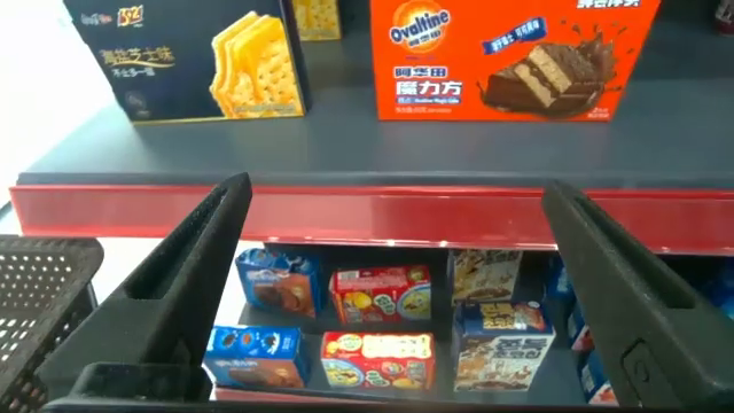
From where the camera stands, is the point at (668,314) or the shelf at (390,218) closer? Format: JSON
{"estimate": "point at (668,314)"}

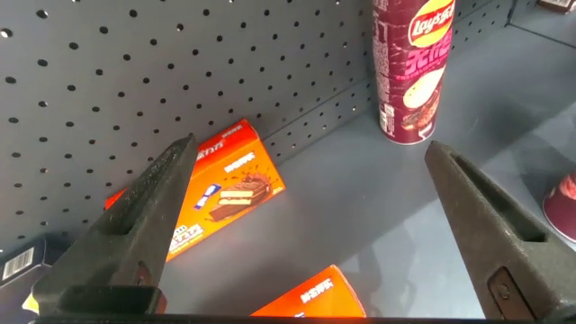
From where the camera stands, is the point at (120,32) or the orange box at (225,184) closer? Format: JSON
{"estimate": "point at (120,32)"}

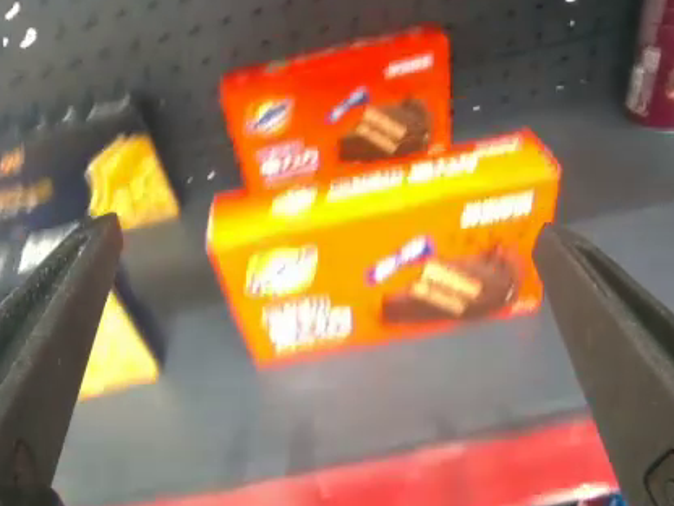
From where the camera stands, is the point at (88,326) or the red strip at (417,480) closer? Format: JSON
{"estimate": "point at (88,326)"}

